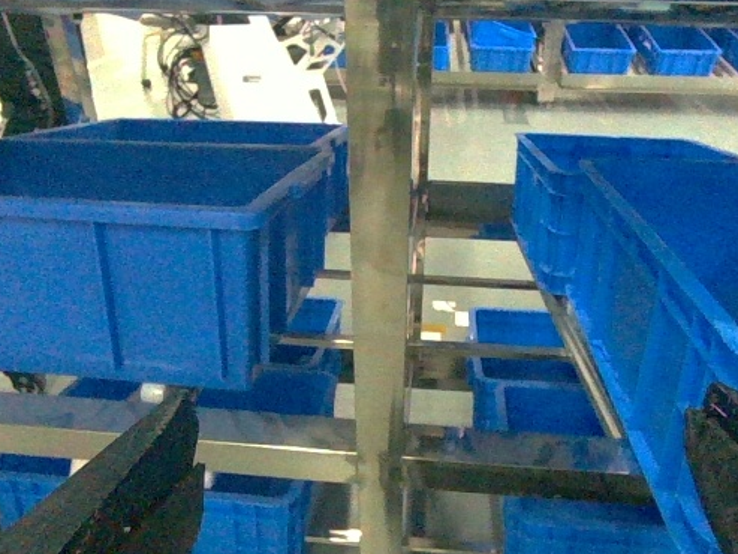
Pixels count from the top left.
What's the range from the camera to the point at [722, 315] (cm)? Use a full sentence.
The point at [722, 315] appears at a camera distance of 34.2 cm.
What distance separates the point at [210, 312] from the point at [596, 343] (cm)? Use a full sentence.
As the crow flies, the point at [210, 312] to the point at [596, 343] is 36.9 cm.
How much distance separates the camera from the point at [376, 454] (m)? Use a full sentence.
The range from the camera to the point at [376, 454] is 0.487 m.
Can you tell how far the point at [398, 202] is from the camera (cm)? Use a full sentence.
From the lens, the point at [398, 202] is about 36.5 cm away.
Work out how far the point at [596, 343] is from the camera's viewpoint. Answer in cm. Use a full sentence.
From the viewpoint of this photo, the point at [596, 343] is 59.4 cm away.
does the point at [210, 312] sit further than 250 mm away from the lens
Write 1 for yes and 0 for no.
1
